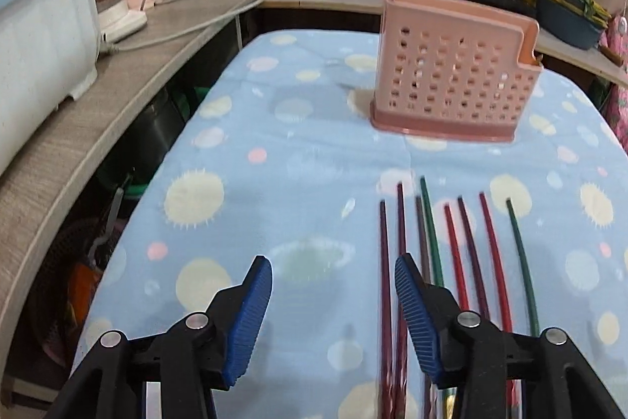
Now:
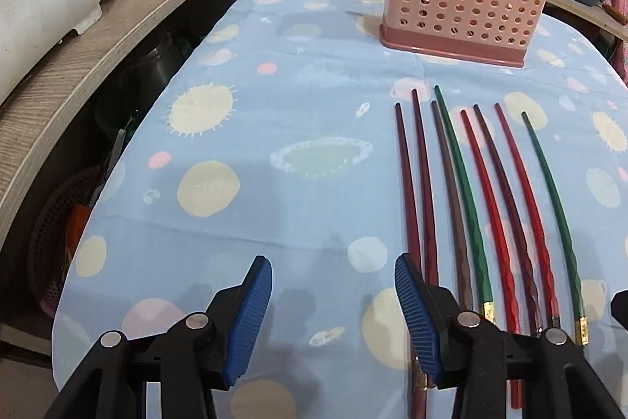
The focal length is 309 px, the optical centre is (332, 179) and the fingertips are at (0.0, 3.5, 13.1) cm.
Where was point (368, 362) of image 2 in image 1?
out of view
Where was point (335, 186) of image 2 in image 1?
[318, 290]
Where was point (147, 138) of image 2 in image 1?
[145, 224]
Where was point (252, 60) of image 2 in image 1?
[244, 144]
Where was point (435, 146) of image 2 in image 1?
[415, 247]
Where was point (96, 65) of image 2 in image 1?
[93, 148]
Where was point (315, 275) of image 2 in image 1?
[298, 371]
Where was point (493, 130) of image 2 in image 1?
[475, 224]
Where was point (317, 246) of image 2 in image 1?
[299, 346]
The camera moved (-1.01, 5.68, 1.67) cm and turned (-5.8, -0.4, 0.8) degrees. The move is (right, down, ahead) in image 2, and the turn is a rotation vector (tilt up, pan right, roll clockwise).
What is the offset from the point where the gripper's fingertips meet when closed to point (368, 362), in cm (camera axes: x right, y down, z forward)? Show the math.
In image 1: out of view, so can't triangulate
Depth: about 14.8 cm
Right of the camera: about 2.0 cm
Down from the camera: about 10.0 cm
From the fingertips = (right, down, depth) - fingertips = (2.0, 10.0, 14.8) - (0.0, 3.5, 13.1) = (2.0, 6.5, 1.7) cm
If I closed now, would that point be between the fingertips? no
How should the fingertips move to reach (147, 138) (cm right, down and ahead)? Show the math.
In image 1: (145, 224)
Lens distortion: too large to triangulate
Depth: about 24.1 cm
Right of the camera: about -16.7 cm
Down from the camera: about -3.8 cm
From the fingertips = (right, down, depth) - fingertips = (-16.7, -3.8, 24.1) - (0.0, 3.5, 13.1) = (-16.7, -7.3, 11.0) cm
If I closed now, would that point be between the fingertips? no
